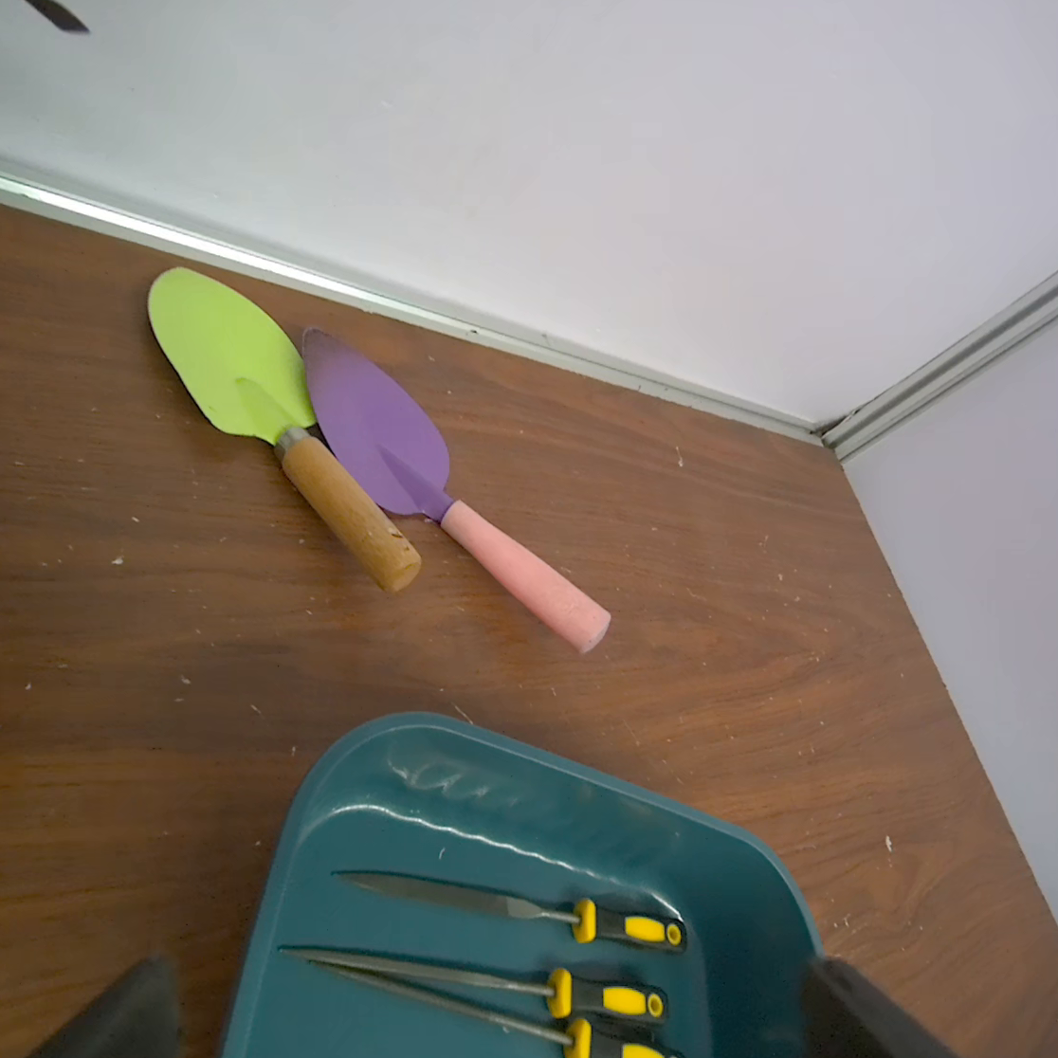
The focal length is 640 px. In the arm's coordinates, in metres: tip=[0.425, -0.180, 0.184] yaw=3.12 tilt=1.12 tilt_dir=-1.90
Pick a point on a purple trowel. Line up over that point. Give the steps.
Purple trowel: pixel (381, 433)
Going straight down, the gripper lands at: (219, 1011)
Gap right in the image ≈ 0.029 m
Gap up in the image ≈ 0.253 m
Image right, in the arm's axes = (cos(yaw), sin(yaw)) = (cos(3.12), sin(3.12)) = (-1.000, 0.022)
Image up, in the arm's axes = (-sin(yaw), cos(yaw)) = (-0.022, -1.000)
Move = gap right * image right + gap up * image up = 0.029 * (-1.000, 0.022) + 0.253 * (-0.022, -1.000) = (-0.035, -0.252) m
Target = tip + move = (0.425, -0.180) + (-0.035, -0.252) = (0.390, -0.432) m
Distance to move = sqrt((-0.035)^2 + (-0.252)^2) = 0.254 m
Lined up before moving (within 0.02 m)? 0.254 >= 0.02, so no
